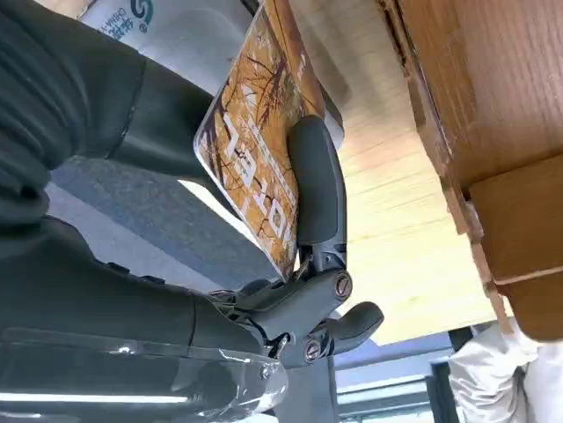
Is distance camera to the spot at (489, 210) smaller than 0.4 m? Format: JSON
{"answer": true}
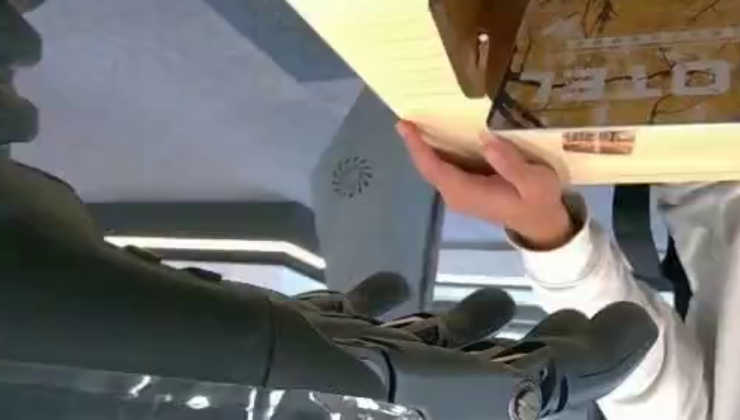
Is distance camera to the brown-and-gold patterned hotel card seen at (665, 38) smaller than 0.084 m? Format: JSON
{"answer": false}
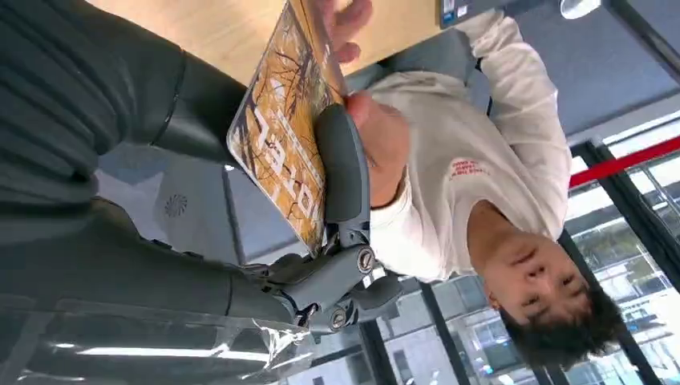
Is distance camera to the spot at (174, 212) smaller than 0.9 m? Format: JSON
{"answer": false}
